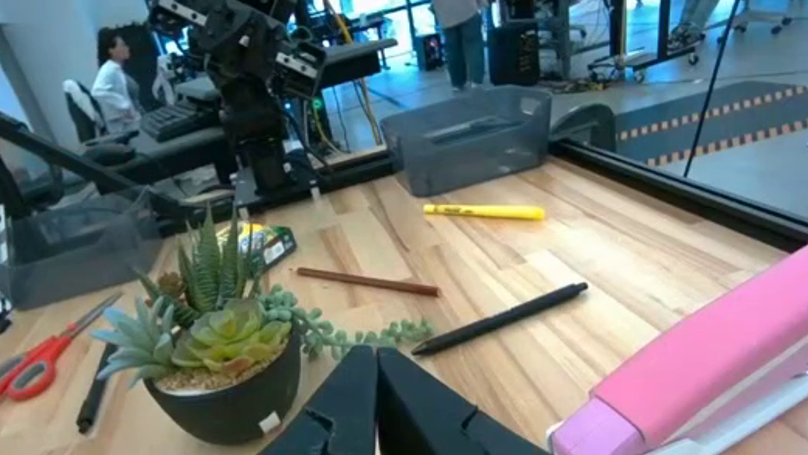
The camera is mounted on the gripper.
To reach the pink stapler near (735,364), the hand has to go right.
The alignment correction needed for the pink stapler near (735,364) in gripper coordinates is 0.16 metres right and 0.05 metres down.
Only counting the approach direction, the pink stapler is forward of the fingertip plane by 0.09 metres.
